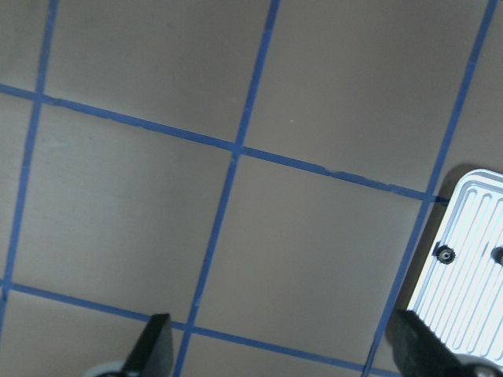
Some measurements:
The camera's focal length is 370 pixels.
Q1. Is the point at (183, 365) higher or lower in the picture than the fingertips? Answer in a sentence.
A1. In the picture, the point at (183, 365) appears lower than the fingertips.

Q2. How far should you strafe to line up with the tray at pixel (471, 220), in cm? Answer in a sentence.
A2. The lateral shift required before the jaws line up with the tray at pixel (471, 220) is 25.6 centimetres right.

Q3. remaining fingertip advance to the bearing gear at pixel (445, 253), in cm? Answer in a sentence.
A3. Depth-wise, along the approach, the bearing gear at pixel (445, 253) lies in front of the fingers by 28.3 centimetres.

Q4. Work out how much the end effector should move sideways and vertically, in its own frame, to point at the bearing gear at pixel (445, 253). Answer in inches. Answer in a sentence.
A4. In the gripper's frame, pointing the fingers straight at the bearing gear at pixel (445, 253) calls for a shift of 8.7 inches right and 2.1 inches down.

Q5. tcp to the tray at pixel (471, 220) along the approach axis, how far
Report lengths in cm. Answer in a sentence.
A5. Measured along the approach axis, the fingertips are short of the tray at pixel (471, 220) by 28.9 centimetres.

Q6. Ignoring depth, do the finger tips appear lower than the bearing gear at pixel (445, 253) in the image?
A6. Yes.

